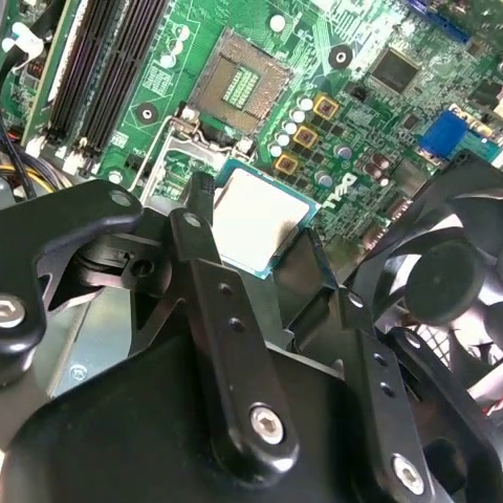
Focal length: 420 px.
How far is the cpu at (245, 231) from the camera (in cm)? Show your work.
Real span ≈ 3.4 cm
Opposite edges: (230, 261), (274, 180)
Span in pixels = √((274 − 230)² + (261 − 180)²) = 92 px
Depth = focal length × real span ÷ span in pixels = 420 × 3.4 ÷ 92 = 15.5 cm
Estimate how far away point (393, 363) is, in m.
0.094
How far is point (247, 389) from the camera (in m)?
0.067
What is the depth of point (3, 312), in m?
0.064
